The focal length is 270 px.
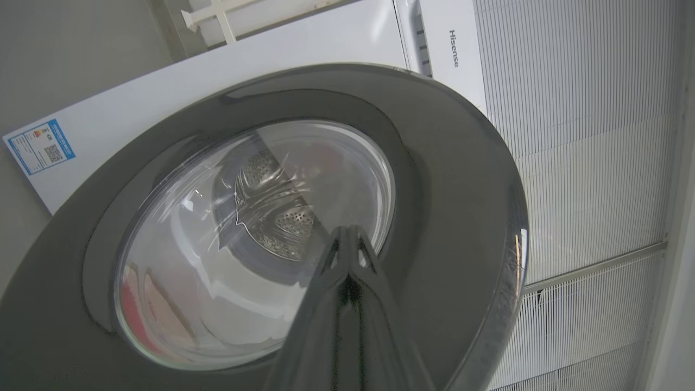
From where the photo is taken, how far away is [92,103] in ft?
1.267

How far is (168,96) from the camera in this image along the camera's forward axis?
0.394 meters

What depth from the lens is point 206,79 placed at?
1.280 ft

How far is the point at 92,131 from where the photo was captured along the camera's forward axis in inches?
15.74

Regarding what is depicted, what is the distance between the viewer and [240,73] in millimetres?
389

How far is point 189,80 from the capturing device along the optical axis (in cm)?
38.9

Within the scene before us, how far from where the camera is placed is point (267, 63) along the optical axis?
0.387 meters
